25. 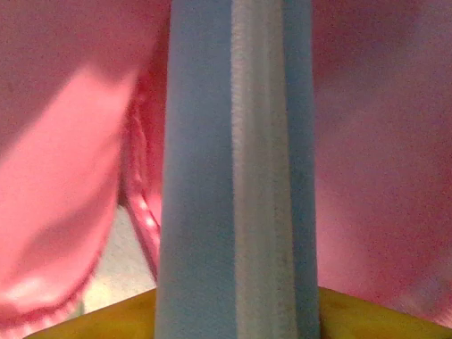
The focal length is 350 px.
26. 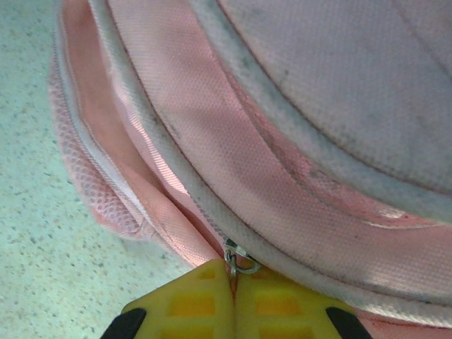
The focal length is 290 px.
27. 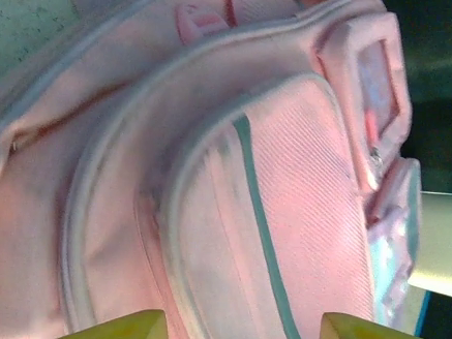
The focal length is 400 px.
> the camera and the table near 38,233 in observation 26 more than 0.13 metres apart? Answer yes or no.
Yes.
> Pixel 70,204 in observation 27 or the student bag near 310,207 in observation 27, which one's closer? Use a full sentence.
Between the student bag near 310,207 in observation 27 and pixel 70,204 in observation 27, the one that comes first in depth is pixel 70,204 in observation 27.
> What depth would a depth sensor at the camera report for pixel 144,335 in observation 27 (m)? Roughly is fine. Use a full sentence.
The camera is separated from pixel 144,335 in observation 27 by 0.08 metres.
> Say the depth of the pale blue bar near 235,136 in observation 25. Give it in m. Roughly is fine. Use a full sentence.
Measured from the camera, the pale blue bar near 235,136 in observation 25 is 0.06 metres away.
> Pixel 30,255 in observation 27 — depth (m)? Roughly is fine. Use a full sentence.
Relative to the camera, pixel 30,255 in observation 27 sits at a depth of 0.14 metres.
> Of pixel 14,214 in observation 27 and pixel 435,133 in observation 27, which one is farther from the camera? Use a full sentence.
Comparing pixel 14,214 in observation 27 and pixel 435,133 in observation 27, the more distant object is pixel 435,133 in observation 27.
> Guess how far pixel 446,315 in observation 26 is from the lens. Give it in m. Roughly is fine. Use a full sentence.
Pixel 446,315 in observation 26 appears at a camera distance of 0.07 metres.
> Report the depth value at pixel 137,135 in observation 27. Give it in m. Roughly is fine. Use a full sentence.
The camera is separated from pixel 137,135 in observation 27 by 0.16 metres.
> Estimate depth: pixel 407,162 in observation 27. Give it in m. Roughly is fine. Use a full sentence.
The camera sees pixel 407,162 in observation 27 at a depth of 0.36 metres.
